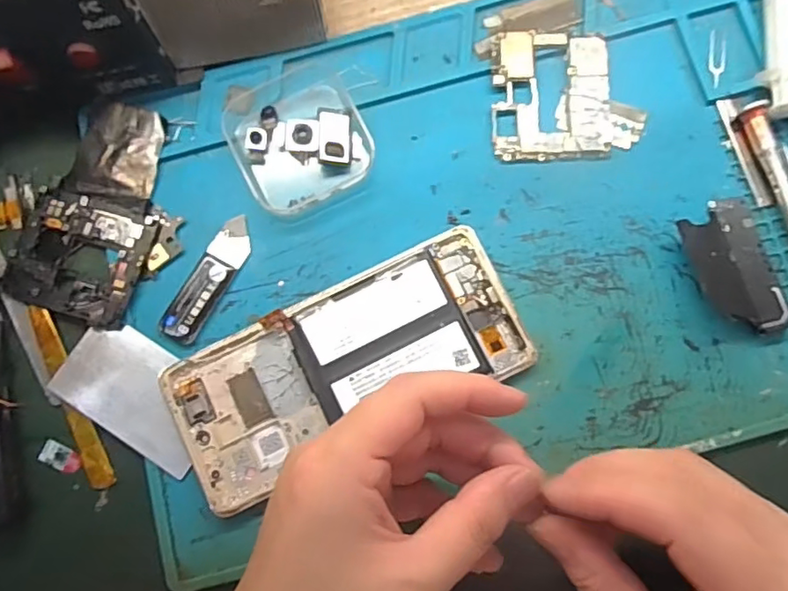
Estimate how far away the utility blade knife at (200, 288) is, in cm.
28.3
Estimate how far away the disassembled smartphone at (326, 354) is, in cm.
27.3
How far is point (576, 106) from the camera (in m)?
0.289
